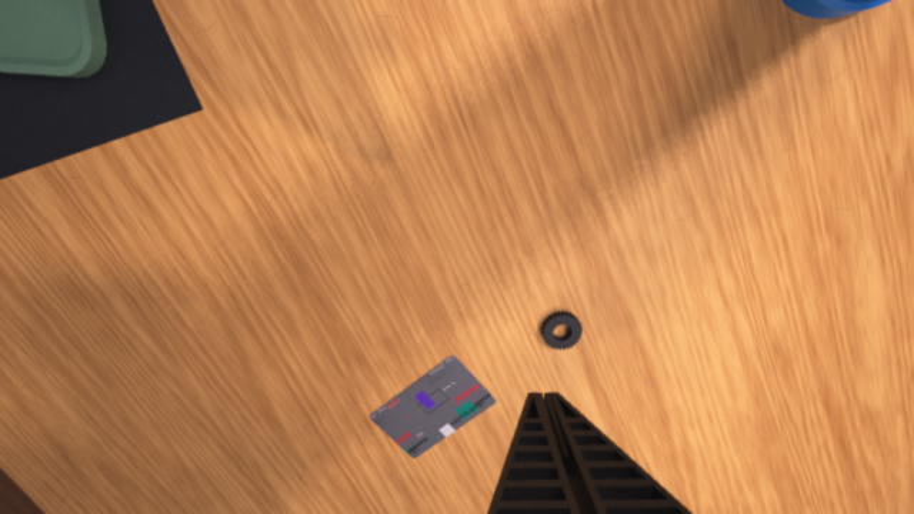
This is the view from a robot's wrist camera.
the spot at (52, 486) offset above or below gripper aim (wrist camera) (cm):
down by 18.9
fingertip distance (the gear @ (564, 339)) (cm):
15.5
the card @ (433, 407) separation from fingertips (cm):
18.7
